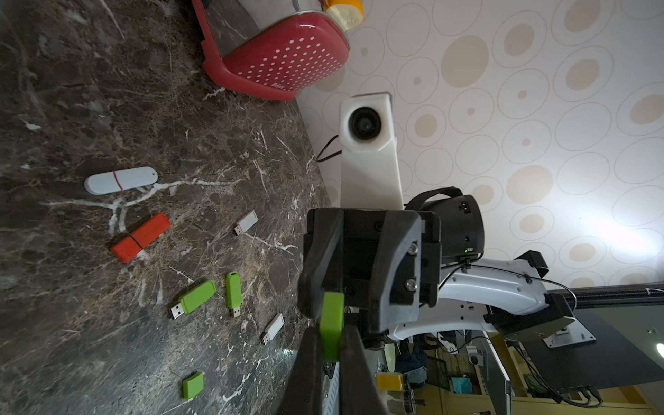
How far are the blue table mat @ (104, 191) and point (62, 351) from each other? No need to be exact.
I can't tell, because I don't see any blue table mat.
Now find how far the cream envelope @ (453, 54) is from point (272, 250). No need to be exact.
I can't answer that: there isn't a cream envelope in the photo.
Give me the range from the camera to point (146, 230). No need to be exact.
9 inches
